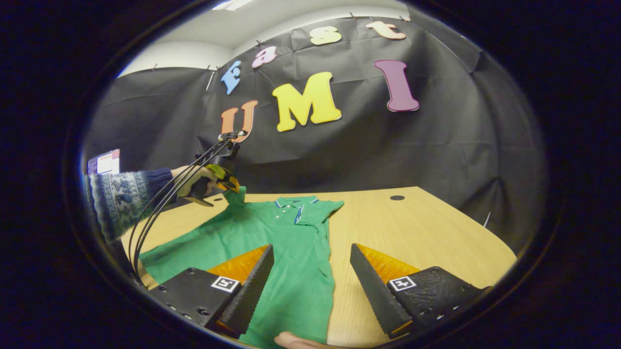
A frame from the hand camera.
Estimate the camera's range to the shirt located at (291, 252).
Roughly 26 centimeters from the viewpoint.

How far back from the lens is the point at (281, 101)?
Close to 73 centimeters.

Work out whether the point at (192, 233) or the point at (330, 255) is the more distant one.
The point at (192, 233) is the more distant one.

